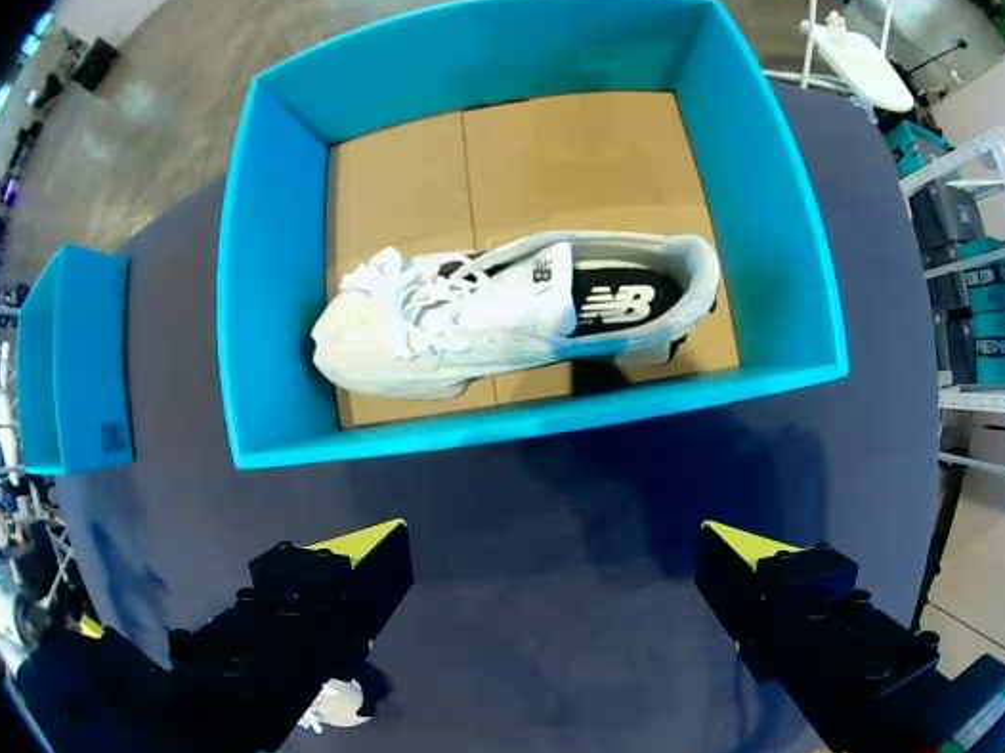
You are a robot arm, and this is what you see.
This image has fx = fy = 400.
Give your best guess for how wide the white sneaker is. 7.3 cm.
